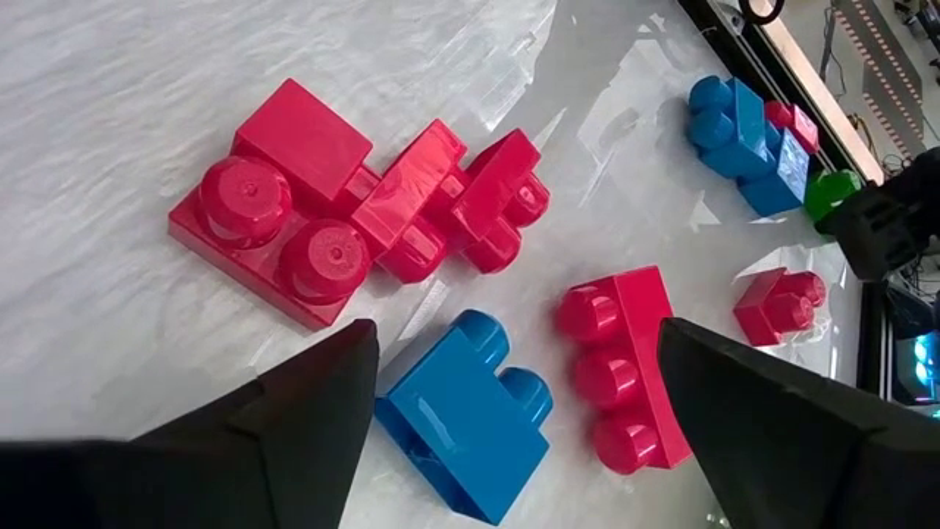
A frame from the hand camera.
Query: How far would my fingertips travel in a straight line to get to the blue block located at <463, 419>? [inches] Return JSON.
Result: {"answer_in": 2.9}
